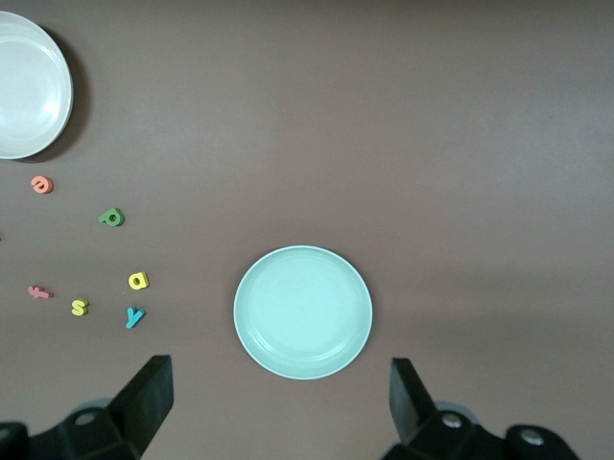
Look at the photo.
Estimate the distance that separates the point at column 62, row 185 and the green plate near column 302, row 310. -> 40.7 cm
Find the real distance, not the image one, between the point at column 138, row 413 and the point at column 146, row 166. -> 48.8 cm
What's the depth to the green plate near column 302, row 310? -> 55.0 cm
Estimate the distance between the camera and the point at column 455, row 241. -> 52.6 cm
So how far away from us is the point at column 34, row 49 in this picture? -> 52.2 cm
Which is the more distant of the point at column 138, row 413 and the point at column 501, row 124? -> The point at column 501, row 124
